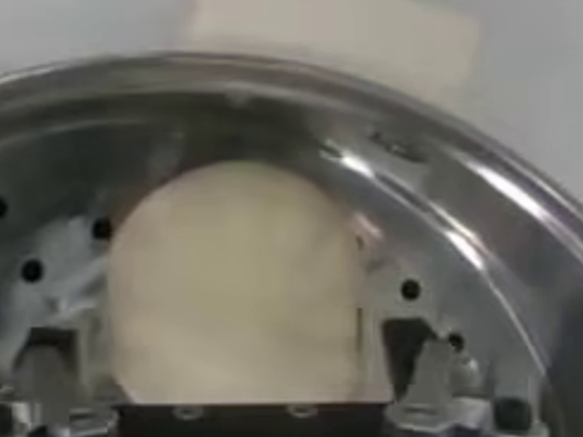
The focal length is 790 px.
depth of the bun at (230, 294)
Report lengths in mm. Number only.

226

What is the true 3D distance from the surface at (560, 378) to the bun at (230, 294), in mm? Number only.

111

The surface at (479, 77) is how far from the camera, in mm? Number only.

437

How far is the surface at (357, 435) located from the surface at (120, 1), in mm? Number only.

286

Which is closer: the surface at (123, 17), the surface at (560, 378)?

surface at (560, 378)

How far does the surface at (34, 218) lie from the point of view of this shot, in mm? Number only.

239

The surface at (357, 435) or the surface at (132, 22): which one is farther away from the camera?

surface at (132, 22)

